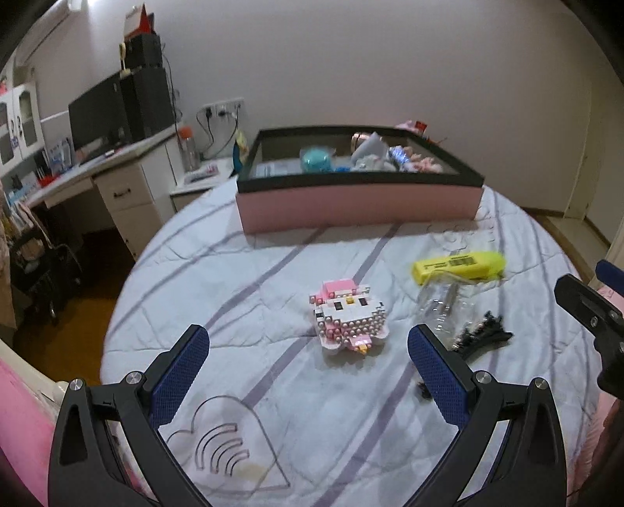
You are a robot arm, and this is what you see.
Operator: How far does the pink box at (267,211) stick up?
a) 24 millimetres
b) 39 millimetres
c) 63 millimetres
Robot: b) 39 millimetres
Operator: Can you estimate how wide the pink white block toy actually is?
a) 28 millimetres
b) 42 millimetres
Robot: b) 42 millimetres
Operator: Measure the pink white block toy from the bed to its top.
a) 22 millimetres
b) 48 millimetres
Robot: a) 22 millimetres
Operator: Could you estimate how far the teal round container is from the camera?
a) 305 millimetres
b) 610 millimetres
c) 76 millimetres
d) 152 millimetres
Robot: a) 305 millimetres
